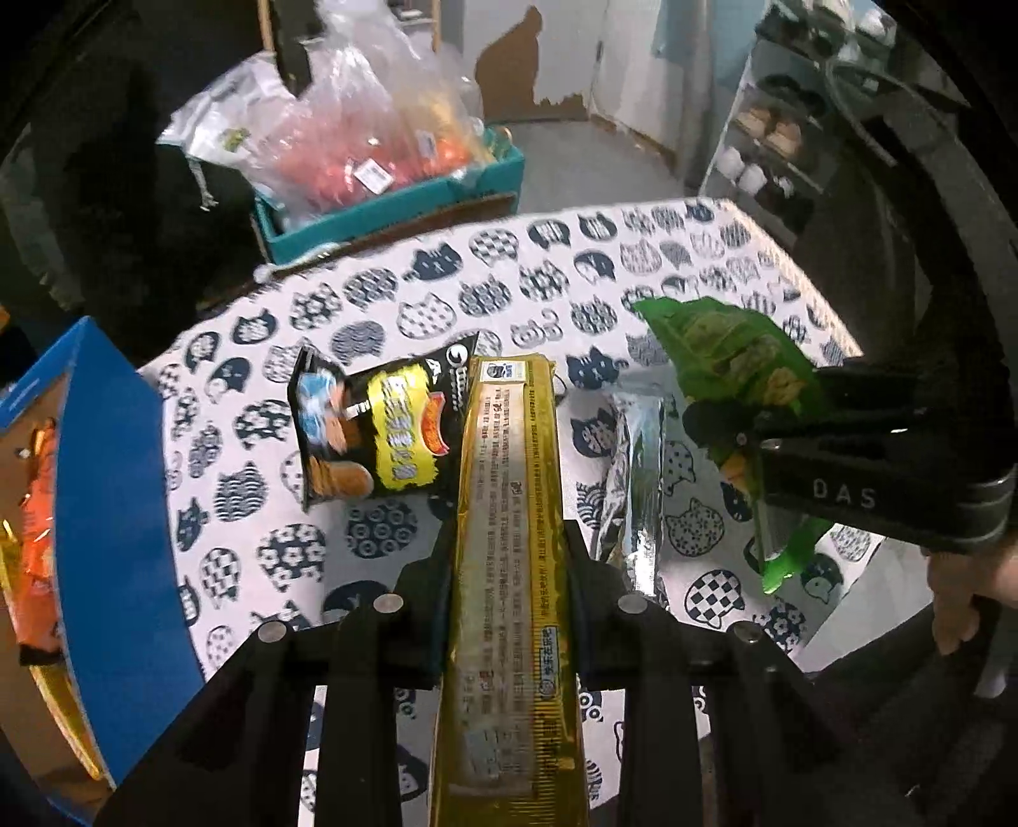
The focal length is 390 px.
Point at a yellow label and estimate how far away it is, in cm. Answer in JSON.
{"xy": [397, 397], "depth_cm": 17.4}
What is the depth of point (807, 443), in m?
0.089
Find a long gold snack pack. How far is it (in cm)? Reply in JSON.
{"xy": [507, 764], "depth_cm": 5.9}
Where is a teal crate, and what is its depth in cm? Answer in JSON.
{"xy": [411, 202], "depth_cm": 39.7}
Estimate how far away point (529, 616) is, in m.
0.085
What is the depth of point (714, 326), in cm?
14.0
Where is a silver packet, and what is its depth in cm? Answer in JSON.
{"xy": [627, 538], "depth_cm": 19.9}
